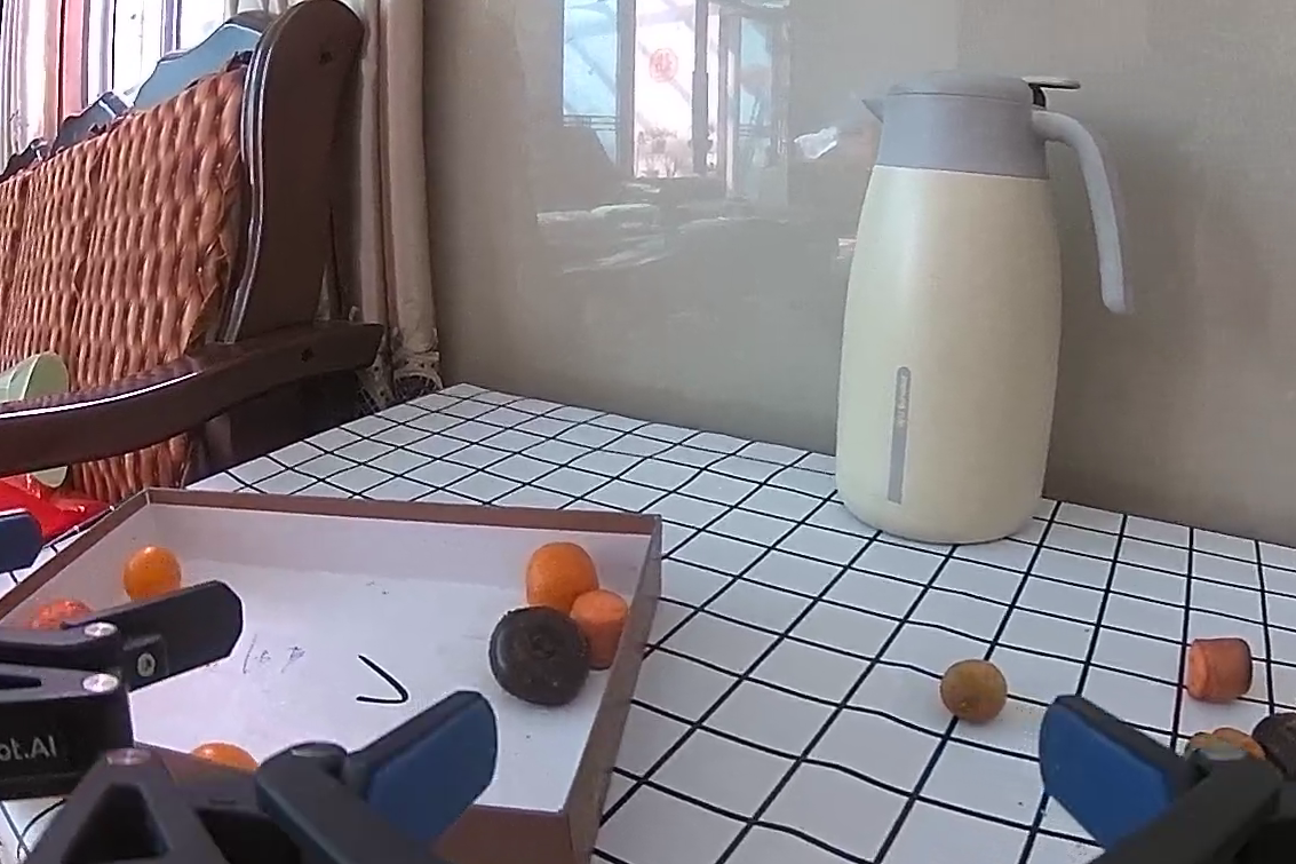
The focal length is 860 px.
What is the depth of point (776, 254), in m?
0.64
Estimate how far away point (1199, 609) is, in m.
0.43
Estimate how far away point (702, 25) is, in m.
0.60
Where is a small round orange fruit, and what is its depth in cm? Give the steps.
Pixel: (559, 572)
Endpoints: (525, 577), (597, 577)
Apparent span = 597 - 525 = 72 px
Real span ≈ 3.5 cm
Distance from the camera = focal length · real span / apparent span = 860 · 3.5 / 72 = 41.8 cm
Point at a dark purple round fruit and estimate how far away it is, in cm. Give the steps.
Pixel: (540, 650)
Endpoints: (538, 607), (538, 704)
Apparent span = 704 - 607 = 97 px
Real span ≈ 4.1 cm
Distance from the camera = focal length · real span / apparent span = 860 · 4.1 / 97 = 36.4 cm
